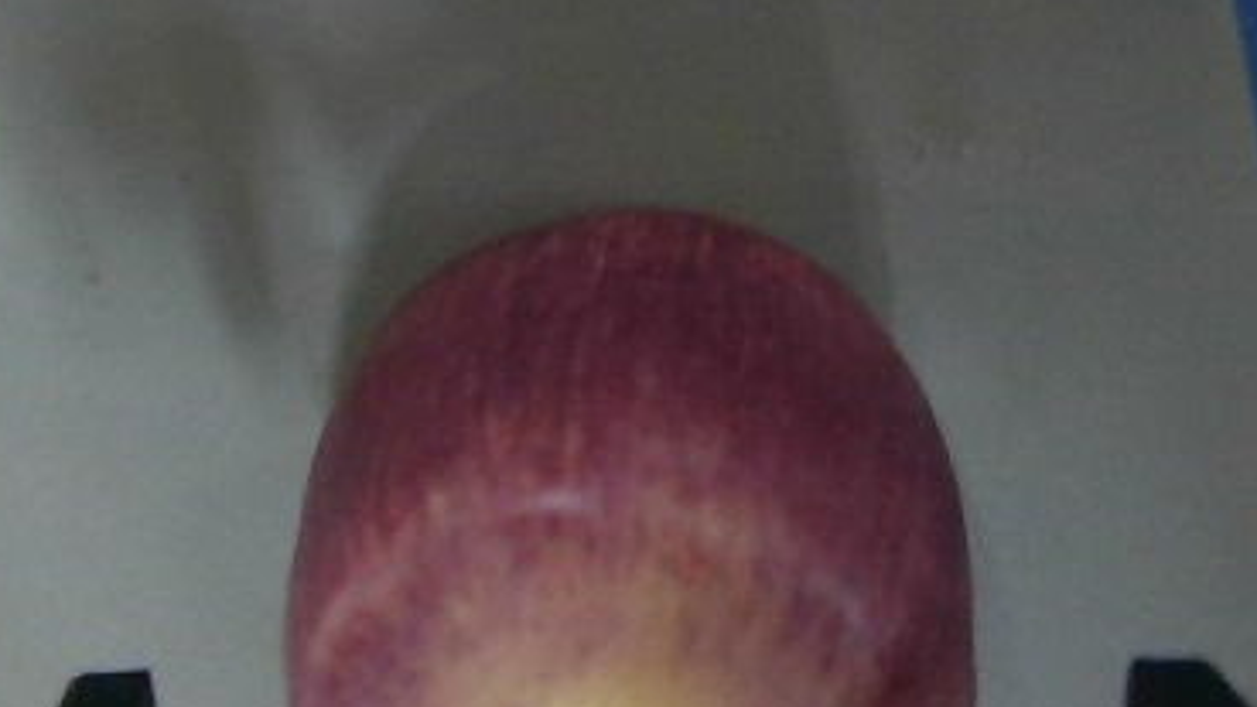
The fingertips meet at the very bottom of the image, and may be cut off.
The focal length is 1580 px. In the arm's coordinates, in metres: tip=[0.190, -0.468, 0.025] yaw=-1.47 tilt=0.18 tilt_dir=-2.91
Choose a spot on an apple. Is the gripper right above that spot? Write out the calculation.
Apple: at (630, 589)
Going straight down, the gripper lands at: (630, 700)
Gap right in the picture ≈ -0.002 m
Gap up in the picture ≈ 0.024 m
Picture right, in the arm's axes = (cos(yaw), sin(yaw)) = (cos(-1.47), sin(-1.47)) = (0.101, -0.995)
Picture up, in the arm's axes = (-sin(yaw), cos(yaw)) = (0.995, 0.101)
Move = gap right · picture right + gap up · picture up = -0.002 · (0.101, -0.995) + 0.024 · (0.995, 0.101) = (0.024, 0.004) m
Goal = tip + move = (0.190, -0.468) + (0.024, 0.004) = (0.214, -0.464) m
Distance to move = √(0.024² + 0.004²) = 0.024 m
Lined up (within 0.02 m)? 0.024 ≥ 0.02, so no
